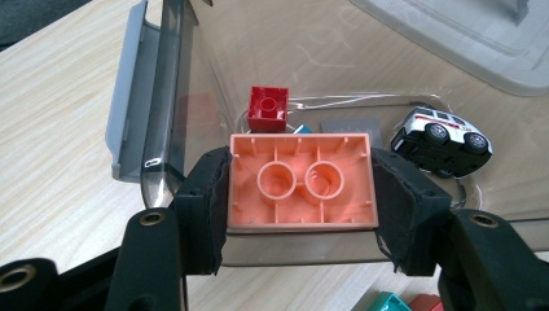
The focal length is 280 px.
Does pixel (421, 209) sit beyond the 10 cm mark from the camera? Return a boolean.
false
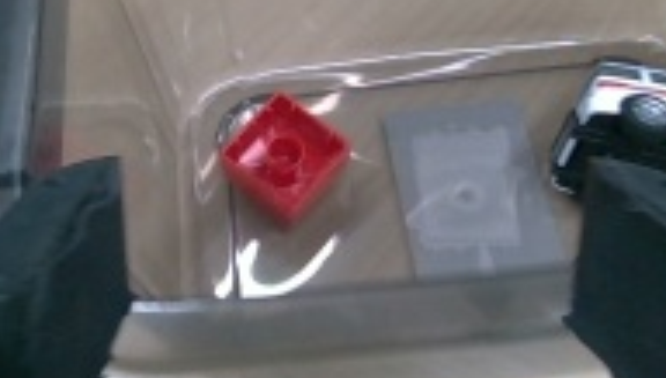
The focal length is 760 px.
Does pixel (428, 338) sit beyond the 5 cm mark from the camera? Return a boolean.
true
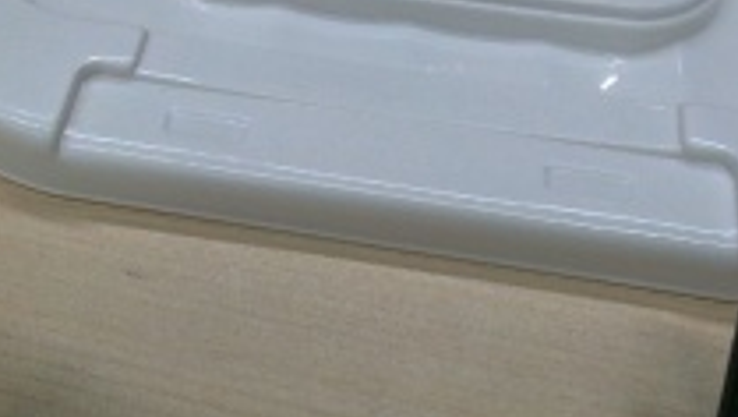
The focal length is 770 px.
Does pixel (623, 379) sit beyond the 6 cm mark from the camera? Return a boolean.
true
